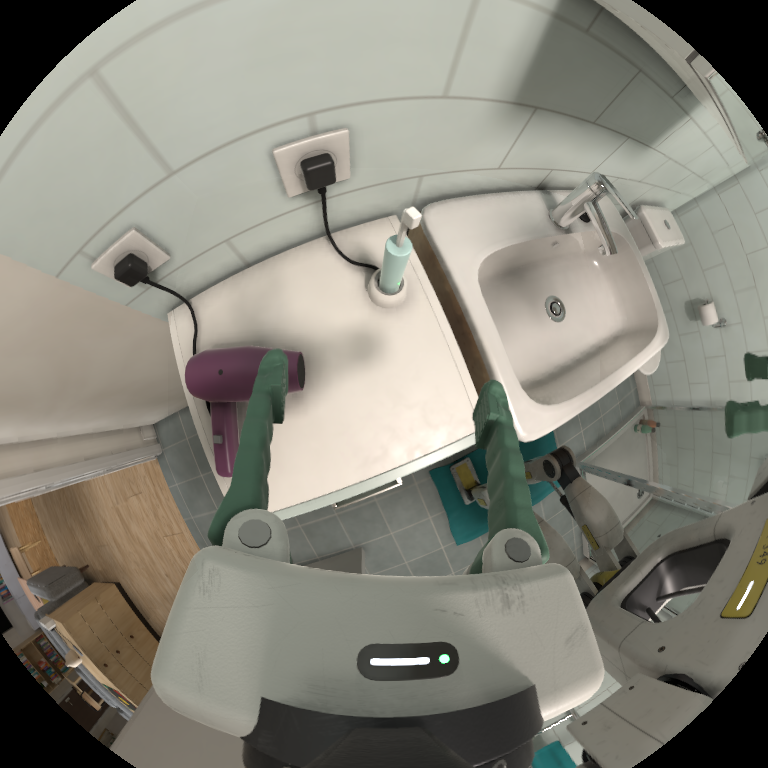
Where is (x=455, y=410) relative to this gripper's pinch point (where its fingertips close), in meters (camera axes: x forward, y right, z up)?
(0.226, 0.107, -0.039)

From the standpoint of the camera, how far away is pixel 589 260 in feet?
1.818

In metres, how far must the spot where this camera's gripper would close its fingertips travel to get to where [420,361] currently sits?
0.233

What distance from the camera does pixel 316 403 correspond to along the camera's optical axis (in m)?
0.388

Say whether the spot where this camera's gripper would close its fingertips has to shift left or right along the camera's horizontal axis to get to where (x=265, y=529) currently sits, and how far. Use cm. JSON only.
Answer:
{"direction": "left", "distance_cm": 3.2}

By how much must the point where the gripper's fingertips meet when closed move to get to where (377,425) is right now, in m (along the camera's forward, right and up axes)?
(0.217, -0.010, -0.059)

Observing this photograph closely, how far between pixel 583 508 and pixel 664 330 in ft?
1.777

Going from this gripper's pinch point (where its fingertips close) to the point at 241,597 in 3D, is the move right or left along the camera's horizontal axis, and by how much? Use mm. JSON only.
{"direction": "left", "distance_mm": 29}

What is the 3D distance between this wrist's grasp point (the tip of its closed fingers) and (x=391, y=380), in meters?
0.221

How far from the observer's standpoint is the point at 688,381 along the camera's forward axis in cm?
90.1

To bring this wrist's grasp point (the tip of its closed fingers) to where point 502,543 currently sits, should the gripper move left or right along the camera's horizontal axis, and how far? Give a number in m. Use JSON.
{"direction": "right", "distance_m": 0.035}

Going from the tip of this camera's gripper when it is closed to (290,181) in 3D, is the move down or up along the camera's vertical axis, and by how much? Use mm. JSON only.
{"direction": "up", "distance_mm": 237}

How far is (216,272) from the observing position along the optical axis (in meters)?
0.363

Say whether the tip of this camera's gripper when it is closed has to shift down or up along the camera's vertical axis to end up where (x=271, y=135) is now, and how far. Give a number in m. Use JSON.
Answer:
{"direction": "up", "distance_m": 0.247}

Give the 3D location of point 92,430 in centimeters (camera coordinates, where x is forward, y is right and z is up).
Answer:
(65.9, -119.3, -19.0)

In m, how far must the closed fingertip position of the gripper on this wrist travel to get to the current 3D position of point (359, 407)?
0.221

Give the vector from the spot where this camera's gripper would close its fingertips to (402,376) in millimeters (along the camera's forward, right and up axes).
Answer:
(222, 26, 12)

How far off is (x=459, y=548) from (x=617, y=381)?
1.179 m

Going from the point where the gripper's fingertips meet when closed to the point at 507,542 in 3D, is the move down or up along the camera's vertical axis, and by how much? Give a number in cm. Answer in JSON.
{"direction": "down", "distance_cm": 4.7}

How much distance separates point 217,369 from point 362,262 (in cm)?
26.4
